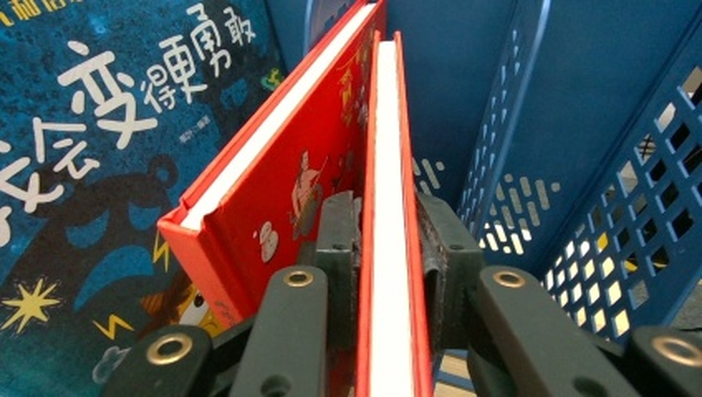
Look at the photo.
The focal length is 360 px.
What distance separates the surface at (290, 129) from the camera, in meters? Around 0.108 m.
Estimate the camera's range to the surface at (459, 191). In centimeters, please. Around 27.7 cm.
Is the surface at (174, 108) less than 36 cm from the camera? Yes.
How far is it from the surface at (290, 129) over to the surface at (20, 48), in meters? Around 0.090 m.
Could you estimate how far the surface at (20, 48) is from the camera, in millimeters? Around 113 mm.
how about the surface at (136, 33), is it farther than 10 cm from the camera Yes.
